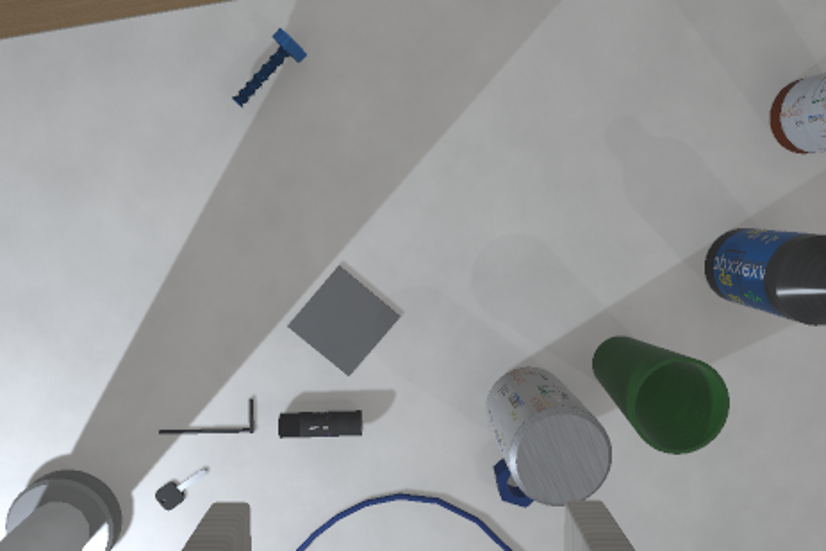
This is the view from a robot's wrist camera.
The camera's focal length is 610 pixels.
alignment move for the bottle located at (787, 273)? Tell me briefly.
Jog 26.7cm right and 2.1cm up.
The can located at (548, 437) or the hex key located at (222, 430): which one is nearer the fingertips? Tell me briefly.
I'd say the can.
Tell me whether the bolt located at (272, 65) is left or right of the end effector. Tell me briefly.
Looks like left.
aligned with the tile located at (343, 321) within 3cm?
nope
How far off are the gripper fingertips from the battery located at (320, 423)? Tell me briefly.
40.8cm, roughly.
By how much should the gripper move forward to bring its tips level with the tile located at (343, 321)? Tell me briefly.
About 40.1cm, forward only.
